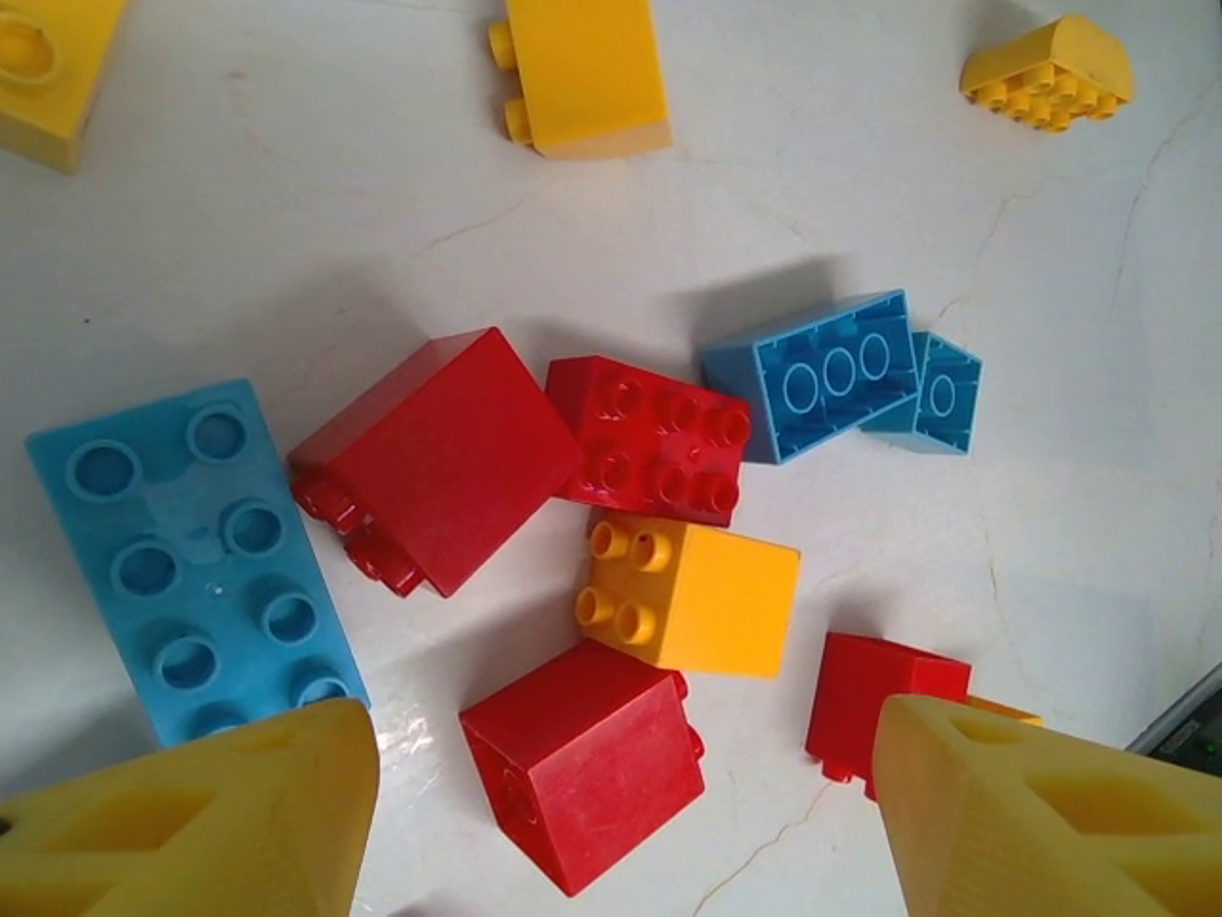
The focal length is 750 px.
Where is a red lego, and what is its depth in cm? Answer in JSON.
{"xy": [430, 469], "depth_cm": 12.8}
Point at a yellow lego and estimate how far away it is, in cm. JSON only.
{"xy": [690, 597], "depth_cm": 16.2}
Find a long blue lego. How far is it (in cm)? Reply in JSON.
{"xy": [172, 497], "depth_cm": 11.5}
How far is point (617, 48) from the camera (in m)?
0.151
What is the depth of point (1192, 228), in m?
0.394
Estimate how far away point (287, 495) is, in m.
0.125
